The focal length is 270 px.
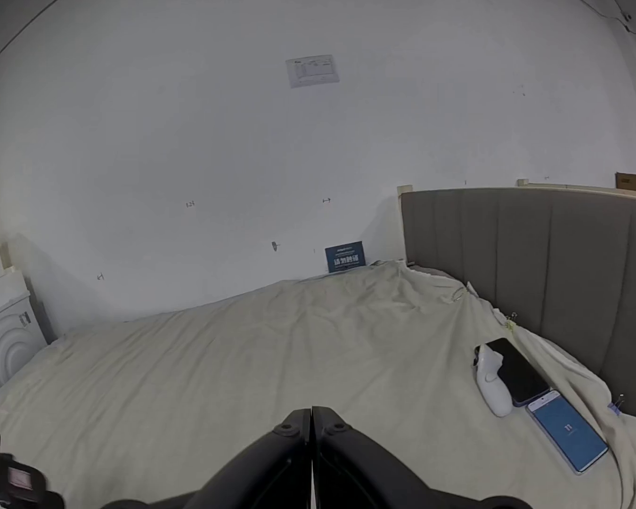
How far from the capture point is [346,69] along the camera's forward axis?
108.8 cm

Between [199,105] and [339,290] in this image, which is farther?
[199,105]

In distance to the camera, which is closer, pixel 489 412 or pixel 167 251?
pixel 489 412

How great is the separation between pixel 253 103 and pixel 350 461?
1.298 meters

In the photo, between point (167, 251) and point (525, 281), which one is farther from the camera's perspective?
point (167, 251)

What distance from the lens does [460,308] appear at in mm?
574

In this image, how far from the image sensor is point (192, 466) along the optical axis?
0.297m

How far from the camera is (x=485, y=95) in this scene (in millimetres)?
1154

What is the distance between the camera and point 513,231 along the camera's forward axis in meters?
0.457

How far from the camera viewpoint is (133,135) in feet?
3.388

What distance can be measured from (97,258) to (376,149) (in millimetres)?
1504

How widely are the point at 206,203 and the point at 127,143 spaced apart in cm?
54.6

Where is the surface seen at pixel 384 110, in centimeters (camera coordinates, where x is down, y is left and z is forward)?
(-68.4, -30.6, 114.0)

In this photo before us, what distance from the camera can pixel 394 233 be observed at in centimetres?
124.4

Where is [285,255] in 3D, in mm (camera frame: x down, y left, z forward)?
(4, 146, 1214)

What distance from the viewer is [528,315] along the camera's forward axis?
1.385ft

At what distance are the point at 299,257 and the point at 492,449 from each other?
1.060m

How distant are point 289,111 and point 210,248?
713mm

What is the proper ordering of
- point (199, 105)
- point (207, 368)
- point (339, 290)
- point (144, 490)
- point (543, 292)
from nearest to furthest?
1. point (144, 490)
2. point (543, 292)
3. point (207, 368)
4. point (339, 290)
5. point (199, 105)

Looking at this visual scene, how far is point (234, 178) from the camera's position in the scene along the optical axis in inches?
44.64

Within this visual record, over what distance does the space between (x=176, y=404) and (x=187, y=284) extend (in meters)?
0.822

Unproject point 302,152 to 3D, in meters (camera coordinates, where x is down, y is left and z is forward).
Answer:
(-0.455, 0.069, 1.145)

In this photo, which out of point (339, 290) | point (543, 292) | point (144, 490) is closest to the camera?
point (144, 490)
